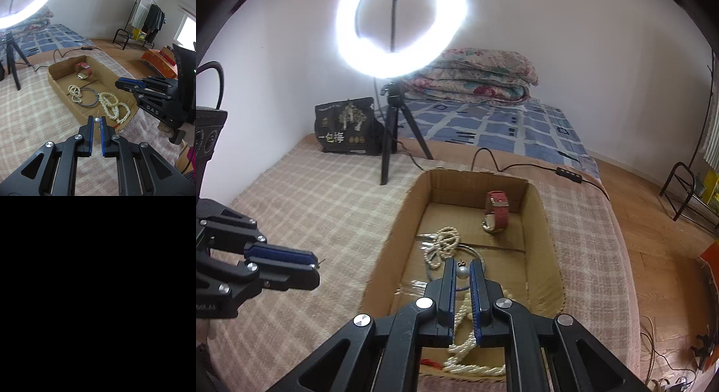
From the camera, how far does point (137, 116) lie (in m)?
0.288

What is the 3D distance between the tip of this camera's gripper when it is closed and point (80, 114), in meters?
0.059

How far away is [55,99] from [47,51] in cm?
31.7

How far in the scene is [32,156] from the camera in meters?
0.048

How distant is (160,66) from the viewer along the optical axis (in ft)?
4.009

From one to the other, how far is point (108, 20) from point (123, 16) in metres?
0.434

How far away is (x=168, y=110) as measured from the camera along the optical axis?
0.099m

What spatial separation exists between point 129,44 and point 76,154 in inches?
98.35

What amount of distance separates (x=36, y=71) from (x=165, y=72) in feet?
5.362

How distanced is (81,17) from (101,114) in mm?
1650

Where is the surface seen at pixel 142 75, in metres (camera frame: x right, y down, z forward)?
(0.608, -0.301, 1.150)

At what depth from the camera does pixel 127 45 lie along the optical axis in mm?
1874

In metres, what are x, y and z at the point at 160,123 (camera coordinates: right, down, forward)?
(0.124, 0.052, 0.148)

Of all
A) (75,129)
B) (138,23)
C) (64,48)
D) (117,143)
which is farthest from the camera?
(138,23)

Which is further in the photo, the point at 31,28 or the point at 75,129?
the point at 31,28

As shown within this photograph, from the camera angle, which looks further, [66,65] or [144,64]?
[144,64]

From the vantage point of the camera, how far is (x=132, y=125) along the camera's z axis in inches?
10.30

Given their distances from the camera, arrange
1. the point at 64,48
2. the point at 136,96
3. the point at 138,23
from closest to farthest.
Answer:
the point at 136,96 → the point at 64,48 → the point at 138,23

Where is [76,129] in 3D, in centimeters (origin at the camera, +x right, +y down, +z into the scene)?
(-5.1, 7.8, 21.5)

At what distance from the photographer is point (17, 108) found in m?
0.192

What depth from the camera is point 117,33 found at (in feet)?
4.983

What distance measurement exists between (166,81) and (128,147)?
166mm

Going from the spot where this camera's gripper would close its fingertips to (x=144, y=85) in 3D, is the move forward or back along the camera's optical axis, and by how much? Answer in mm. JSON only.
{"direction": "forward", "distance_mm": 31}

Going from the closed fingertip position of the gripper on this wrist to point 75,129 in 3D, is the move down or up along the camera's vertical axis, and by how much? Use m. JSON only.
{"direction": "down", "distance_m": 0.045}

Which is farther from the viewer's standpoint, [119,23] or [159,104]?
[119,23]

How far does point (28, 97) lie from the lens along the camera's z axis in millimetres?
225

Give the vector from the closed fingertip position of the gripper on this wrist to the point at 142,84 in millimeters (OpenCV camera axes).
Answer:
(88, -57, 32)
